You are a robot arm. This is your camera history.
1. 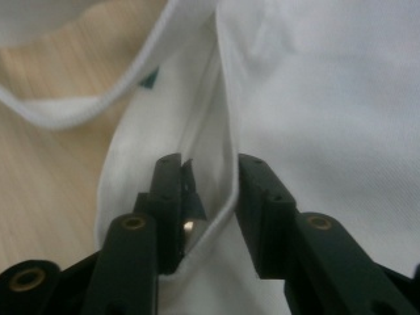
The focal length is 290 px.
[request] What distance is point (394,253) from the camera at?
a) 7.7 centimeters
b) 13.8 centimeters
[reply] b
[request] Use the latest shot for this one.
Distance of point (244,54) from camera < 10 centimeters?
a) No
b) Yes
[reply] a
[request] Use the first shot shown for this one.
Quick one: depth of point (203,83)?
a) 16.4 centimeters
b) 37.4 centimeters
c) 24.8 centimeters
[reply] a
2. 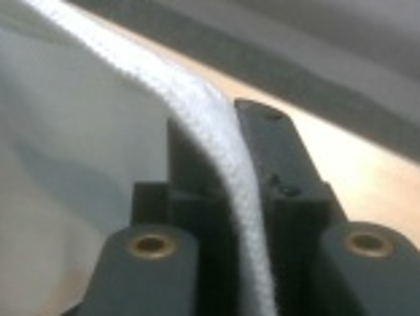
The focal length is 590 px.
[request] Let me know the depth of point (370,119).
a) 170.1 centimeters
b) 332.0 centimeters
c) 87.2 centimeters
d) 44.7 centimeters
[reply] a
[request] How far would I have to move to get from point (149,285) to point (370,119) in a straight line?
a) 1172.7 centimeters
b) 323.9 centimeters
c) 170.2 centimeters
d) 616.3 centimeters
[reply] c
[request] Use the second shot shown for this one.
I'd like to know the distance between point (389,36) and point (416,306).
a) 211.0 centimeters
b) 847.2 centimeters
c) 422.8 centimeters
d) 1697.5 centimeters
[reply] a
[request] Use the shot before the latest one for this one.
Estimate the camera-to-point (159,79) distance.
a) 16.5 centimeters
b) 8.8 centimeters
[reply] a
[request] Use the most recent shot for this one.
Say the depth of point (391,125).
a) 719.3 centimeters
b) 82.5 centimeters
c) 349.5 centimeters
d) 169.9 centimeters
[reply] d
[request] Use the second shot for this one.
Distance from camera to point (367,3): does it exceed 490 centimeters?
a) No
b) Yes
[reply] a
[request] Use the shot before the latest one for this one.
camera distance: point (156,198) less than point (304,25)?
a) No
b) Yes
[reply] b
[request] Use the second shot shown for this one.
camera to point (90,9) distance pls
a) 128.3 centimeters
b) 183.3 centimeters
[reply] b
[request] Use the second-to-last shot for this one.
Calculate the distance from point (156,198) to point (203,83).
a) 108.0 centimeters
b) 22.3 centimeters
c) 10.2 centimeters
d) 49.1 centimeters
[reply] c
